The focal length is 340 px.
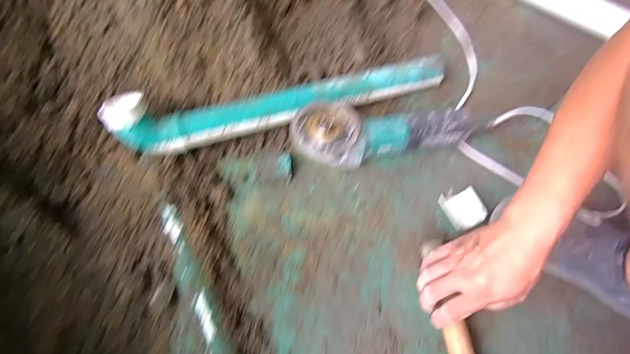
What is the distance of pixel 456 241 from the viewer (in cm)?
42.3

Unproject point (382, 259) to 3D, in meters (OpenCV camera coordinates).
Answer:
(0.100, 0.122, 0.503)

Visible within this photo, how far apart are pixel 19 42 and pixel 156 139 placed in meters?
0.273

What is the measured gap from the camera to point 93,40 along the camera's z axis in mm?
554

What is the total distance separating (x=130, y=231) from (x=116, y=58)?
0.283 metres

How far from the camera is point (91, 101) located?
0.567m

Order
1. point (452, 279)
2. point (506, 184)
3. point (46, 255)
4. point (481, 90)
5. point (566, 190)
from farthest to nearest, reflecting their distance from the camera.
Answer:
point (481, 90) > point (506, 184) > point (46, 255) > point (452, 279) > point (566, 190)

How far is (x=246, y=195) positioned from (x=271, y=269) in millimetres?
122

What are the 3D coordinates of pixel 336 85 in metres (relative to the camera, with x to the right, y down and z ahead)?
(0.036, -0.153, 0.569)

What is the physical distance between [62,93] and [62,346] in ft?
1.286

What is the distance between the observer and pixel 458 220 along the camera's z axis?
0.520m

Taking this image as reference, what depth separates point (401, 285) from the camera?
0.486 meters

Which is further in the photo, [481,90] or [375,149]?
[481,90]

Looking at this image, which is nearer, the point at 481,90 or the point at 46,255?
the point at 46,255

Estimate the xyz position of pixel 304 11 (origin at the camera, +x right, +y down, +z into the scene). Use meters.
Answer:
(-0.018, -0.300, 0.618)

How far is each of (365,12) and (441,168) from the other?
324 mm

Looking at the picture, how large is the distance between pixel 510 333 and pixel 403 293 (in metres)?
0.146

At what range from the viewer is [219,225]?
51.9 cm

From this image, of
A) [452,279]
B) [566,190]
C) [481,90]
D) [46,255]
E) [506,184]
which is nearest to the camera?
[566,190]

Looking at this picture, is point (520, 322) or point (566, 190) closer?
point (566, 190)

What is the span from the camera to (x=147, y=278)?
473 millimetres

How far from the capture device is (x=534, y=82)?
2.105 feet

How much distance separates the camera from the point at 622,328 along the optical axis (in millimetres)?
465
